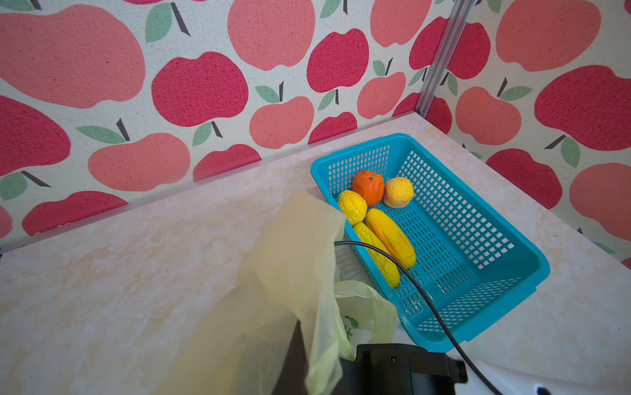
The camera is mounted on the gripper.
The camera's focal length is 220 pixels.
In this image, point (214, 203) is behind point (179, 37) by roughly 127 mm.
In this image, point (376, 53) is behind point (133, 215) by roughly 107 mm.
In this image, point (110, 213) is behind point (491, 263) by roughly 104 mm.
Point (110, 213) and point (179, 37) are 395 mm apart.
In camera coordinates, point (48, 203) has a depth of 457 mm.
